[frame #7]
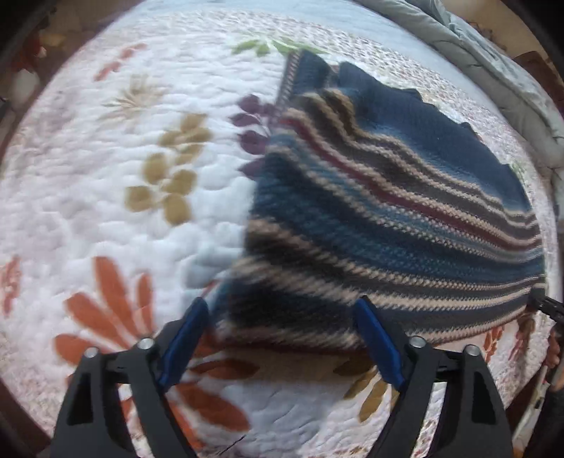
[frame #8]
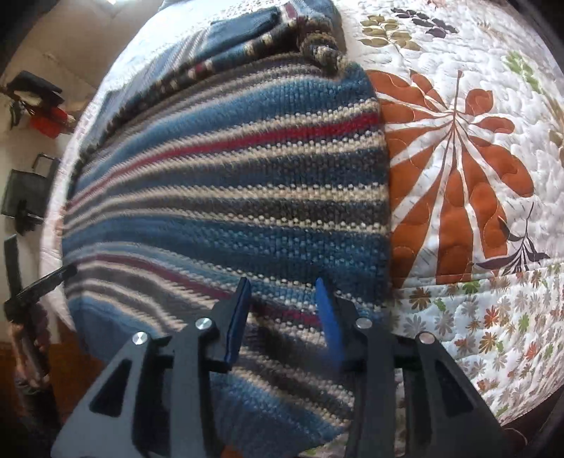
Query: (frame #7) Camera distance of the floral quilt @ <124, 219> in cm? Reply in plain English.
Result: 12.1cm from the camera.
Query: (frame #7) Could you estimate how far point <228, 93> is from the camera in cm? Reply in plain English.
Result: Roughly 16.3cm from the viewpoint.
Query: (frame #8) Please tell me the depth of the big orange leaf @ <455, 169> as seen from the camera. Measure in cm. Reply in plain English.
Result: Roughly 9.5cm from the viewpoint.
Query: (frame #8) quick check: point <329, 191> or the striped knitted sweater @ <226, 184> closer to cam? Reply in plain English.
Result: Should be point <329, 191>.
